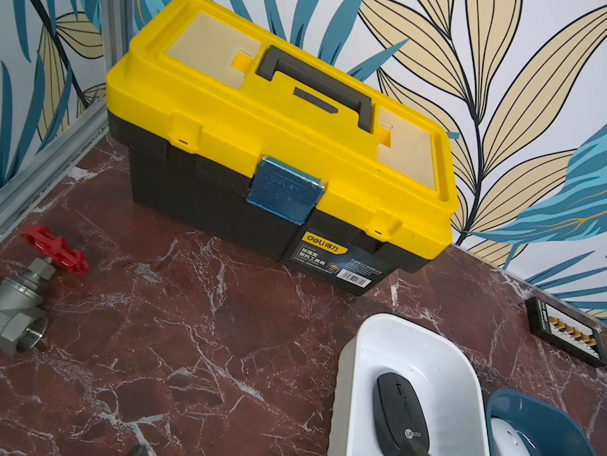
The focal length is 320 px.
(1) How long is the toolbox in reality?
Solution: 34.6 centimetres
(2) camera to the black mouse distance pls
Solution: 37.3 centimetres
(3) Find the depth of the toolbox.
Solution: 29.5 centimetres
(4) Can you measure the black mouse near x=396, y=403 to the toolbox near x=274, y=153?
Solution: 29.2 centimetres
